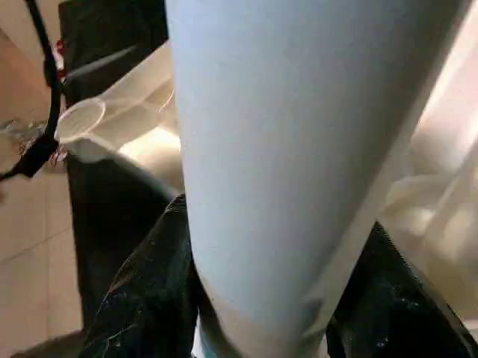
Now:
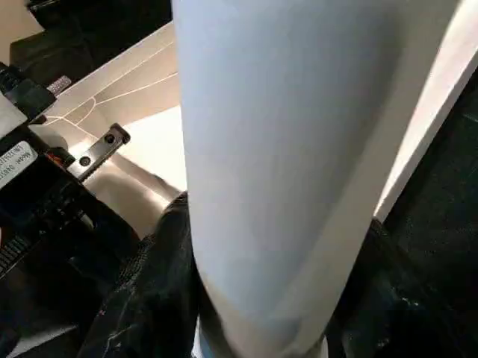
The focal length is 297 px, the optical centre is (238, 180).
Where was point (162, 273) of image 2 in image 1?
on the gripper
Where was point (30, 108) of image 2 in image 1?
moved
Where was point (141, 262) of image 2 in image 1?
on the gripper
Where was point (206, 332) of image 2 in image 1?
on the gripper
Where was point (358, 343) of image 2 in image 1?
on the gripper
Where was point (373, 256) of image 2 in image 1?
on the gripper
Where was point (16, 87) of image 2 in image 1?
moved
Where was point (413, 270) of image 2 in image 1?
on the gripper
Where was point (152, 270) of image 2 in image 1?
on the gripper
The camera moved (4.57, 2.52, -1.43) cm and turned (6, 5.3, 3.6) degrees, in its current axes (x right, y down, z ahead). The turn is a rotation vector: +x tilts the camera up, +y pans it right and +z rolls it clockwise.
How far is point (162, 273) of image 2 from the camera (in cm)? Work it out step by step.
Same point in image 1: it moves with the camera, so can't triangulate
Depth by eye ≈ 6.3 cm
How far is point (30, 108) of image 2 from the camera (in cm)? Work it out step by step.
Same point in image 1: it moved, so can't triangulate
Depth by eye ≈ 13.6 cm
